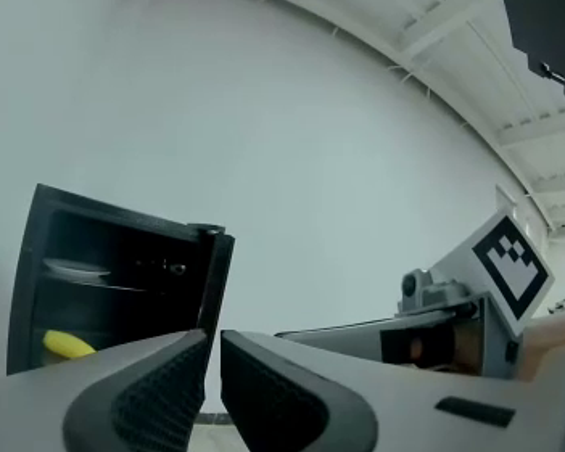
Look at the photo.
Okay, the spot at pixel x=205, y=139 versus the spot at pixel x=301, y=26: which one's closer to the camera?
=> the spot at pixel x=205, y=139
Okay, the spot at pixel x=144, y=261 versus the spot at pixel x=184, y=118: which one's closer to the camera?
=> the spot at pixel x=144, y=261
Okay, the spot at pixel x=218, y=299 versus the spot at pixel x=356, y=47: which one's closer to the camera?
=> the spot at pixel x=218, y=299
